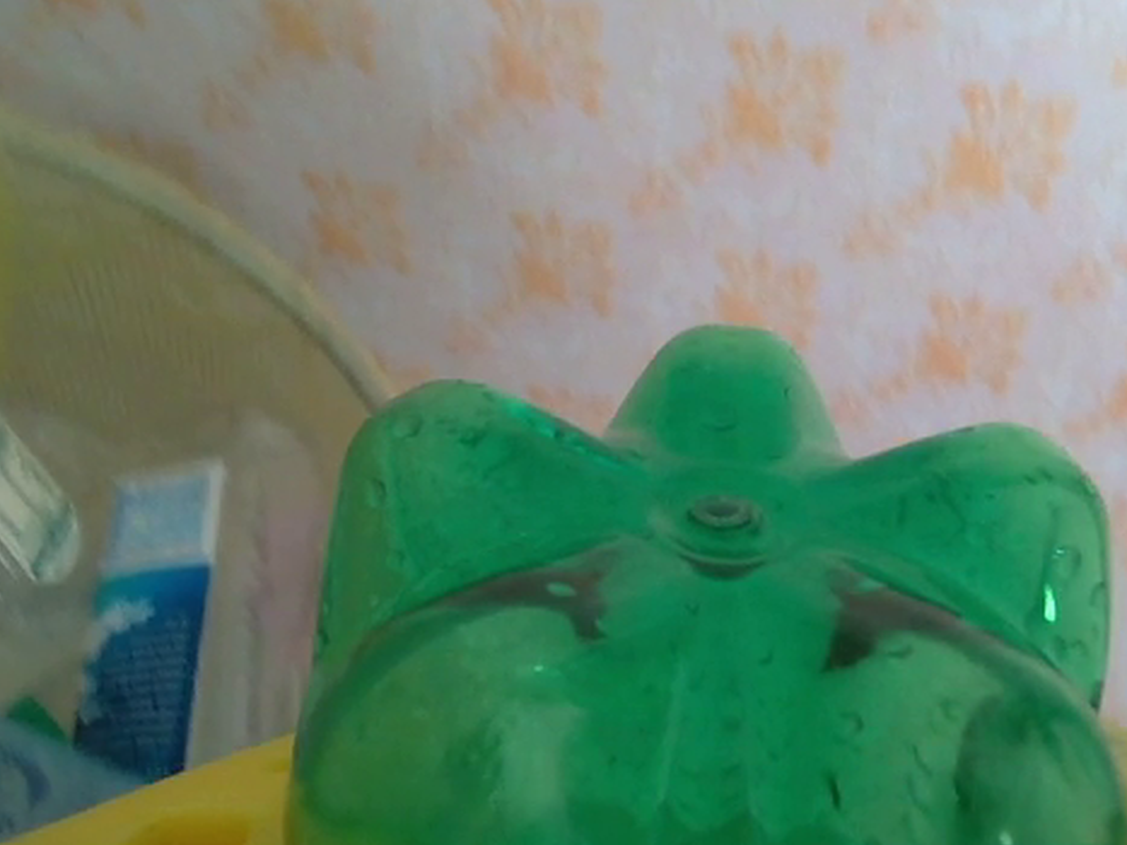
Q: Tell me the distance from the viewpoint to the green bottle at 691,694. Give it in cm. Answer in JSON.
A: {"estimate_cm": 5.8}
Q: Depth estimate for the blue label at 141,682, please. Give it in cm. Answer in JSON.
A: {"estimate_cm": 24.2}
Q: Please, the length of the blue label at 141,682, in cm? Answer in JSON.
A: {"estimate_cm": 5.0}
